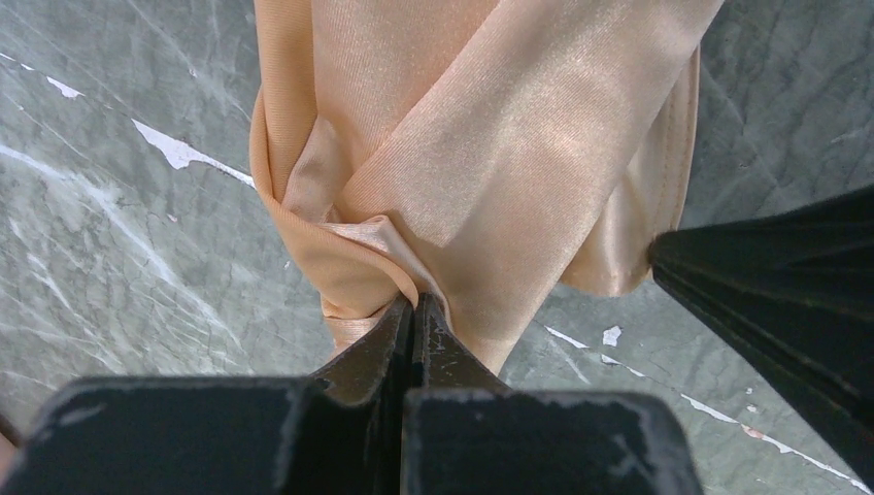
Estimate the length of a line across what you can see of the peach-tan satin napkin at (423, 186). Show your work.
True size: about 12.6 cm
Edges: (257, 186), (684, 186)
Apparent size = 684 - 257 = 427 px
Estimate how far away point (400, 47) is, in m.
0.115
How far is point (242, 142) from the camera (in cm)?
14.3
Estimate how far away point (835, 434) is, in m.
0.080
